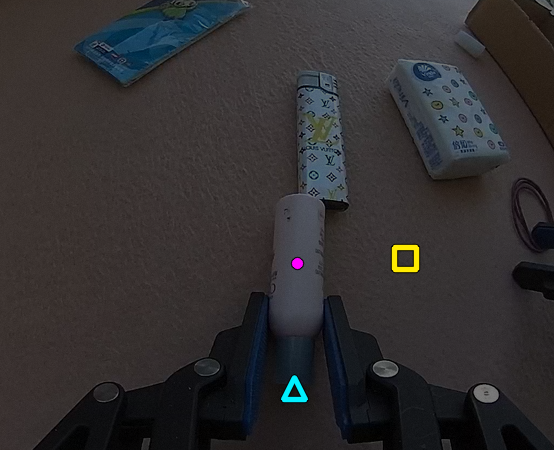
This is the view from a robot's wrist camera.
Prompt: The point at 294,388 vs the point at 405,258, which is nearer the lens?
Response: the point at 294,388

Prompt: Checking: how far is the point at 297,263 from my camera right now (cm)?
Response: approximately 12.0 centimetres

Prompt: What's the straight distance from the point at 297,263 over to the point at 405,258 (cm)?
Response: approximately 6.4 centimetres

